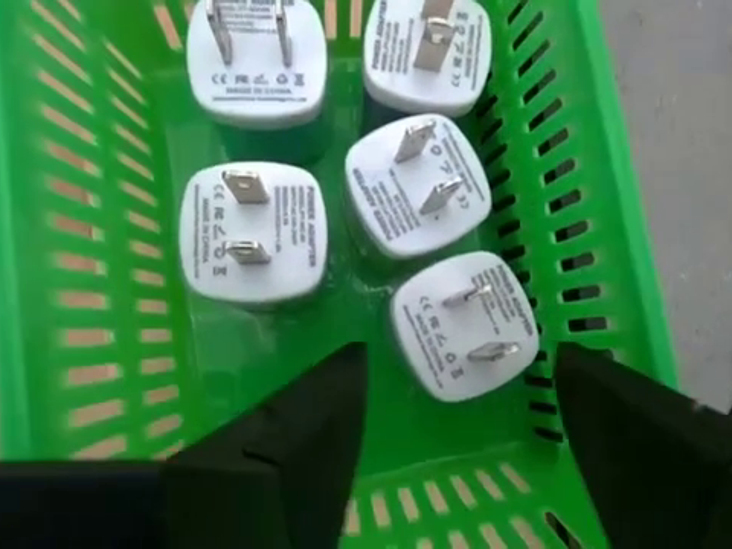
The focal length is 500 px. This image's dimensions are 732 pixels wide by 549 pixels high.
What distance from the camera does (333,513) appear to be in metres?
0.081

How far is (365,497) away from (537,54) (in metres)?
0.117

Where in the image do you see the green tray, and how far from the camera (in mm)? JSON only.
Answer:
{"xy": [14, 229], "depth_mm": 83}

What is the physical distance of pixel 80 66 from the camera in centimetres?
10.8

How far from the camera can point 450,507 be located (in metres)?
0.120

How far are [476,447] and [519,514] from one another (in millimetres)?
26

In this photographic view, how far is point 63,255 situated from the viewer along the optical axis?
0.306 ft

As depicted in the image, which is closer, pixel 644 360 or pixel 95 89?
pixel 644 360

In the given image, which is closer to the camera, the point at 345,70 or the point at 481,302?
the point at 481,302

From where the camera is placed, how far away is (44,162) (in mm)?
92

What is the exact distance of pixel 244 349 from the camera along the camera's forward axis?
0.137m

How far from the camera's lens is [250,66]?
0.110 metres

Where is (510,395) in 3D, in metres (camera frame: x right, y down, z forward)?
(0.042, 0.035, 0.138)

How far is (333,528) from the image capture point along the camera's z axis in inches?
3.21

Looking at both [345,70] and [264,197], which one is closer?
[264,197]

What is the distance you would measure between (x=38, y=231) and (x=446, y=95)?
0.275 ft

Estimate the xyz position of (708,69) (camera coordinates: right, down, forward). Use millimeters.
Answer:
(123, -74, 165)

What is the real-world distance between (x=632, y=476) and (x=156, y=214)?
12.0 centimetres
